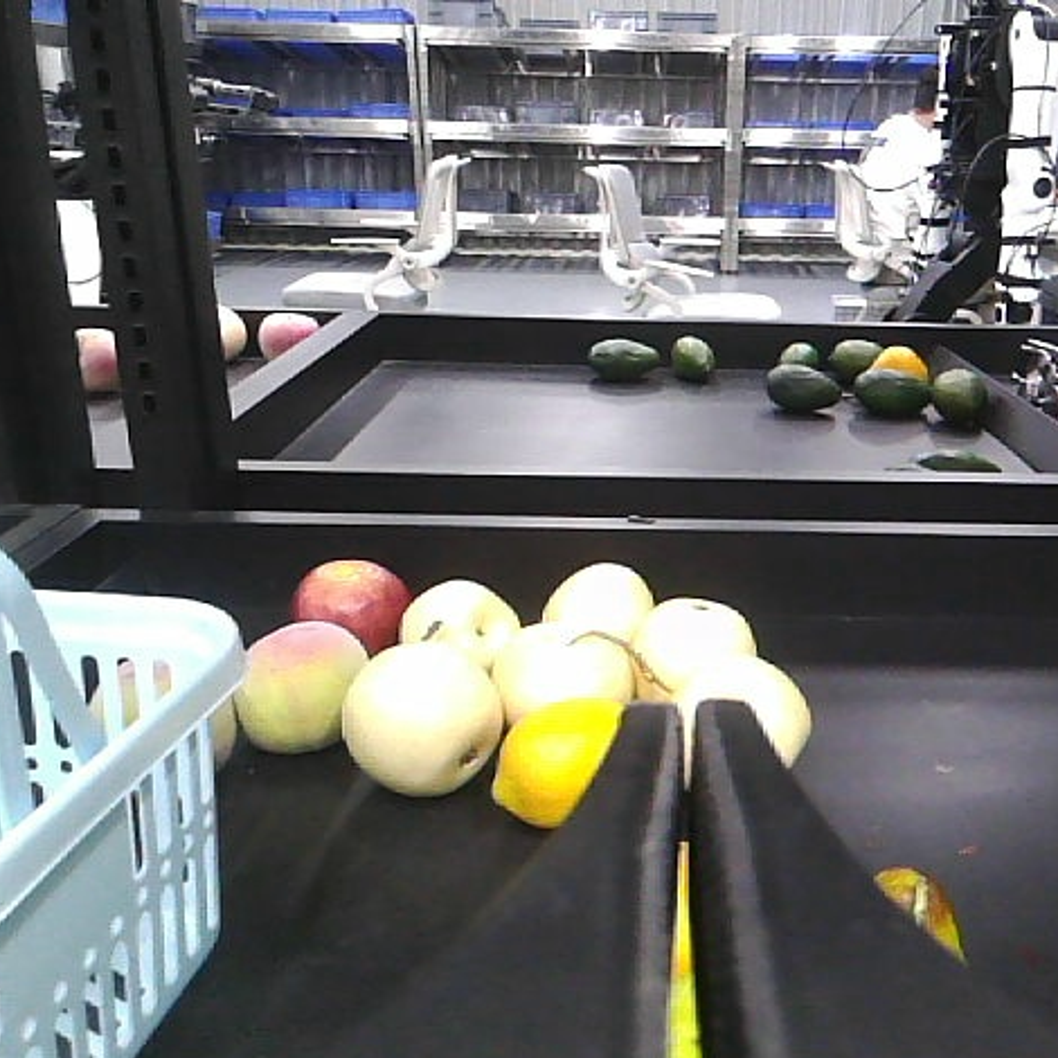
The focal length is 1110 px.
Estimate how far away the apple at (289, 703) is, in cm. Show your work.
Real size ≈ 8.0 cm
Endpoints: (272, 750), (319, 621)
Size in pixels = √((319 - 272)² + (750 - 621)²) = 137 px
Distance from the camera = focal length · real size / size in pixels = 1110 · 8.0 / 137 = 64.8 cm
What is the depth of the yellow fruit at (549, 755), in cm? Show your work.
Real size ≈ 6.6 cm
Endpoints: (520, 816), (578, 699)
Size in pixels = √((578 - 520)² + (816 - 699)²) = 131 px
Distance from the camera = focal length · real size / size in pixels = 1110 · 6.6 / 131 = 55.9 cm
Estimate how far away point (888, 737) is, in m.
0.689
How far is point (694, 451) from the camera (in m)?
1.222
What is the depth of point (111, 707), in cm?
49.3
